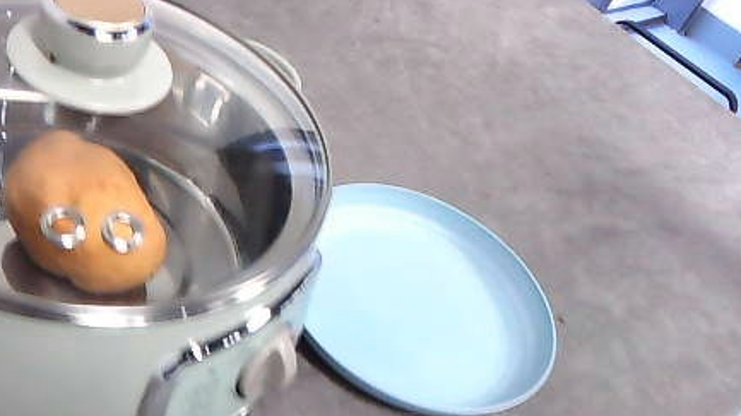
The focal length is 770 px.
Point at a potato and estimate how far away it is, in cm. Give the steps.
Position in the image: (82, 211)
Edges: (33, 138), (128, 291)
Apparent size = sqrt((128 - 33)**2 + (291 - 138)**2) = 180 px
Real size ~ 9.5 cm
Distance from the camera = focal length * real size / apparent size = 770 * 9.5 / 180 = 40.6 cm
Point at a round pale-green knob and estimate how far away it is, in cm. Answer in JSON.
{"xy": [98, 23], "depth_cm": 31.5}
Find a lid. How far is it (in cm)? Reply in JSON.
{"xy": [62, 142], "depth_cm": 39.7}
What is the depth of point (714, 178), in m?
0.796
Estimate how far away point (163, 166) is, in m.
0.472
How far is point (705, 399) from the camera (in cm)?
56.7
